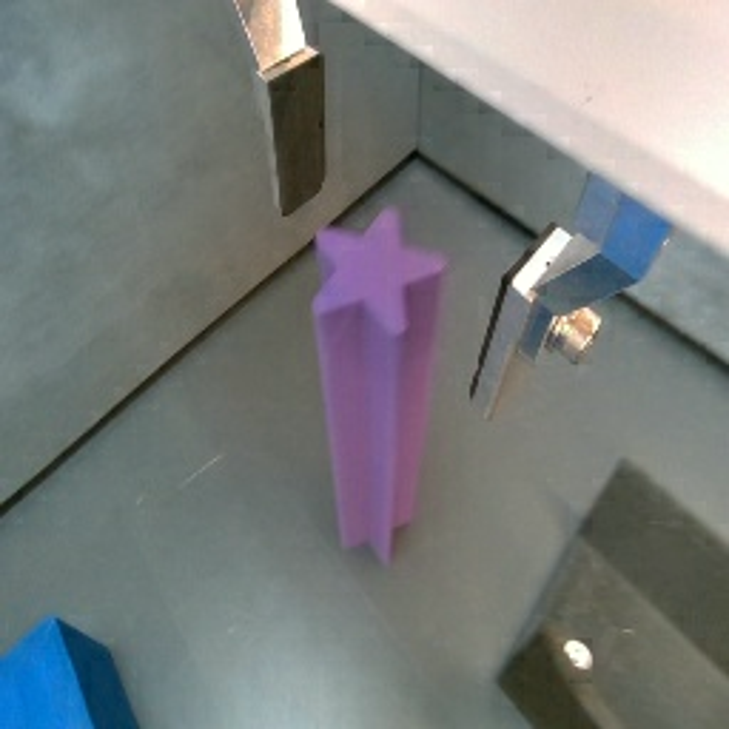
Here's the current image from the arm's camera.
greater camera distance (the point at (98,380), the point at (533,647))	the point at (98,380)
the point at (98,380)–the point at (533,647) distance	276 millimeters
sensor-to-point at (21,482) distance	270 millimeters
farther from lens, the point at (528,682) or the point at (146,27)	the point at (146,27)
camera proximity the point at (354,294) vs the point at (400,146)	the point at (354,294)
straight-line distance the point at (146,27) to the point at (354,294)	265 millimeters
Euclidean distance the point at (21,482) to the point at (528,682)	295 millimeters
